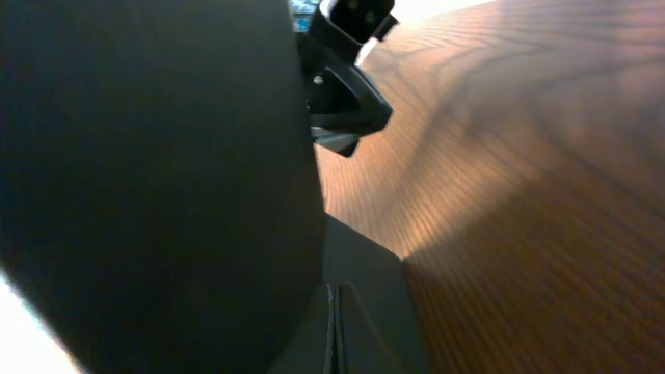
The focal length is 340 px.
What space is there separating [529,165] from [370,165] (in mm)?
258

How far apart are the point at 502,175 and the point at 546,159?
3.1 centimetres

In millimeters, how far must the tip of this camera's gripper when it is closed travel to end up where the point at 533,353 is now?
123

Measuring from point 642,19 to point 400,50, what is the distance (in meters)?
0.47

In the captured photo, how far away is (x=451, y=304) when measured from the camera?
216 mm

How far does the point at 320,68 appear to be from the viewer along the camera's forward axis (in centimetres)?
23.6

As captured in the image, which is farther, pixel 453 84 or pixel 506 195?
pixel 453 84

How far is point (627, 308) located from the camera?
13.6 centimetres

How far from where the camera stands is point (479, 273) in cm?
20.9

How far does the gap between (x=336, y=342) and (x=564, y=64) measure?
26.6cm

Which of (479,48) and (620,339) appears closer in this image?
(620,339)

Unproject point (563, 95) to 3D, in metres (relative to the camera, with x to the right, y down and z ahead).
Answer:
(0.158, -0.061, 0.225)

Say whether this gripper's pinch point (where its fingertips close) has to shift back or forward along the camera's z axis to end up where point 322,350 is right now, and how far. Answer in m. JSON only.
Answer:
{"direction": "back", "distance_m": 0.035}

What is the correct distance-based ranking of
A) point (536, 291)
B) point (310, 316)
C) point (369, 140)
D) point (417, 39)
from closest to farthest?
point (310, 316) < point (536, 291) < point (369, 140) < point (417, 39)

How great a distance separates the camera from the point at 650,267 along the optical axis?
0.448ft

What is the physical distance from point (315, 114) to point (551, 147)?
0.15 metres

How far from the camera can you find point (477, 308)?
0.20 m

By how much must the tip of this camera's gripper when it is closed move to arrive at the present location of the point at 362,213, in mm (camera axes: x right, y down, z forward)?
(40, -1, 313)

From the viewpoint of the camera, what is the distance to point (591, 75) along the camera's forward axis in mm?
213

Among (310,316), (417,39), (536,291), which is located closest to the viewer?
(310,316)

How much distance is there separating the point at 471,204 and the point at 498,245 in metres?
0.05

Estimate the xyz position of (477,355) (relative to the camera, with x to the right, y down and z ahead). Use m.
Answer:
(0.081, 0.093, 0.182)

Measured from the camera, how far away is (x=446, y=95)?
1.240ft

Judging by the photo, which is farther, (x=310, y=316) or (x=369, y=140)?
(x=369, y=140)

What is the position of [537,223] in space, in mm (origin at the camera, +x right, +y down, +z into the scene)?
(119, 22, 191)

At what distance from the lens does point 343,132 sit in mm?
223

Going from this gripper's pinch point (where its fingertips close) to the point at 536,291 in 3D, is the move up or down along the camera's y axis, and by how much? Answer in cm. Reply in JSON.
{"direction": "down", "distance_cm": 2.0}
